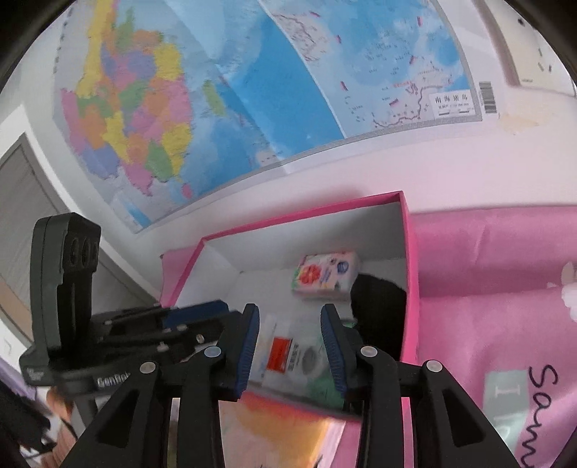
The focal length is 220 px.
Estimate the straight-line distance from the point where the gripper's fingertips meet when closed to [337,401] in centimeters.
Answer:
8.6

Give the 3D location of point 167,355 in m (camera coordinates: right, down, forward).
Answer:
(-0.069, 0.057, 0.102)

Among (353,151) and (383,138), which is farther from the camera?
(353,151)

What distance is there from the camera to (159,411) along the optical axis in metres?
0.049

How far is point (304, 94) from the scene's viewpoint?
16.2 cm

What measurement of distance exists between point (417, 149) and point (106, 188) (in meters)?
0.746

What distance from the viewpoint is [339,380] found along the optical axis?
73 mm

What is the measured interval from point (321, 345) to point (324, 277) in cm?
8.4

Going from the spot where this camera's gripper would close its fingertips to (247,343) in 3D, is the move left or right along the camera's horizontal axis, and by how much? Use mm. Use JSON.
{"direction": "left", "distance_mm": 19}

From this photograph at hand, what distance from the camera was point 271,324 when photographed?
0.803 feet

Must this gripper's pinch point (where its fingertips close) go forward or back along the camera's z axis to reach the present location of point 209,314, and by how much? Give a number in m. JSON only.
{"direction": "forward", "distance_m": 0.041}

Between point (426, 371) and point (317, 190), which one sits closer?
point (426, 371)

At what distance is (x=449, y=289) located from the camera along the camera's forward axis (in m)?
0.183

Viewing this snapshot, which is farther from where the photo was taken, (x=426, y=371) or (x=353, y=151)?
(x=353, y=151)

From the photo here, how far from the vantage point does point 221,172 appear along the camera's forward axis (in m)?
0.276

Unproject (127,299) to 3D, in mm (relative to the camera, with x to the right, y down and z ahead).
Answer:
(-1066, 301, 1152)

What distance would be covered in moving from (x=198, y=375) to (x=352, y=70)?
0.710 feet

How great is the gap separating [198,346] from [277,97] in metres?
0.217

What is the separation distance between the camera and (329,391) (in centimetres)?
15.0

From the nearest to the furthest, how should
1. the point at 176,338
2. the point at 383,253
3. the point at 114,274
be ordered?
the point at 176,338 → the point at 383,253 → the point at 114,274

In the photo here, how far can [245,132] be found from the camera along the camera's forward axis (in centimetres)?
21.5

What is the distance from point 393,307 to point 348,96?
0.558 feet

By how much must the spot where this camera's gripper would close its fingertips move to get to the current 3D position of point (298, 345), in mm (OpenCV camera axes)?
(6, 48, 63)

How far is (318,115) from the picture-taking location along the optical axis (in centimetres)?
17.4

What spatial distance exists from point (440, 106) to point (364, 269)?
0.195m

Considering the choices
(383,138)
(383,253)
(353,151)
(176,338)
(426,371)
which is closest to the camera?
(426,371)

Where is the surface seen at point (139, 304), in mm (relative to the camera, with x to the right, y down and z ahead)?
(-1010, 341, 1216)
